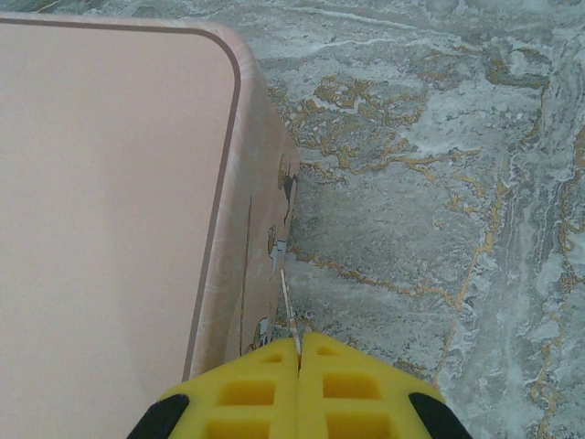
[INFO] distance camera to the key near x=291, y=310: 0.16m
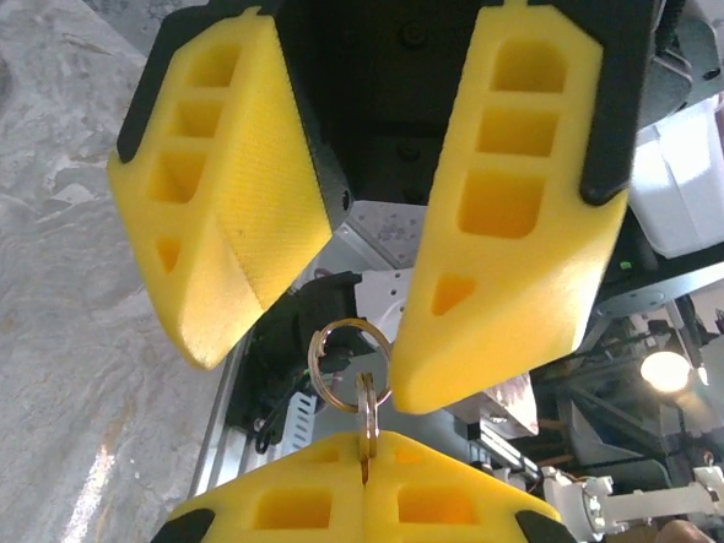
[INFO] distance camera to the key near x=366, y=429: 0.09m
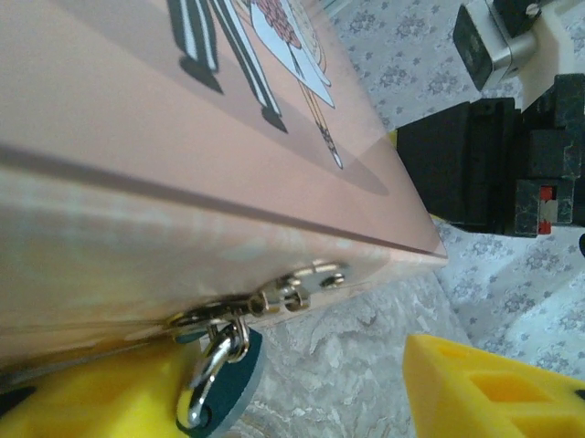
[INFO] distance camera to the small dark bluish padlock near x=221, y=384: 0.08m
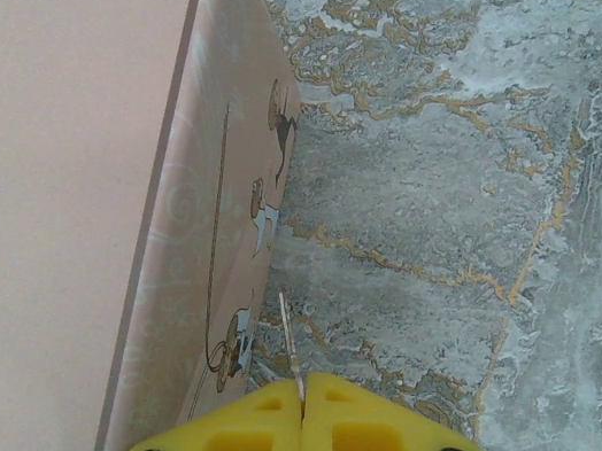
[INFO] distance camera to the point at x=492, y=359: 0.14m
